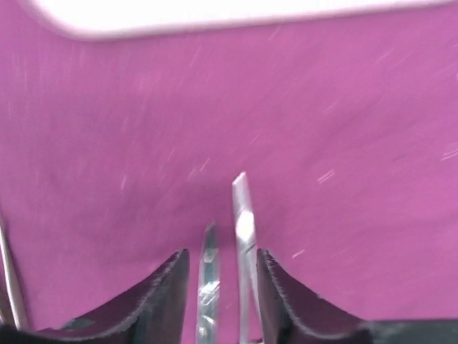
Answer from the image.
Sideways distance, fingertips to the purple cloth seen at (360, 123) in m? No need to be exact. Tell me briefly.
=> Close to 0.08 m to the right.
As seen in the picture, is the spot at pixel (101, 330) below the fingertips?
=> Yes.
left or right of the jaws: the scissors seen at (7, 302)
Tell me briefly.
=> The scissors seen at (7, 302)? left.
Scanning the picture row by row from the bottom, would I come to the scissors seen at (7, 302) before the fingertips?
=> Yes.
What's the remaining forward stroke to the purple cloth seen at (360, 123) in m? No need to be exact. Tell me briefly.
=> 0.07 m forward.
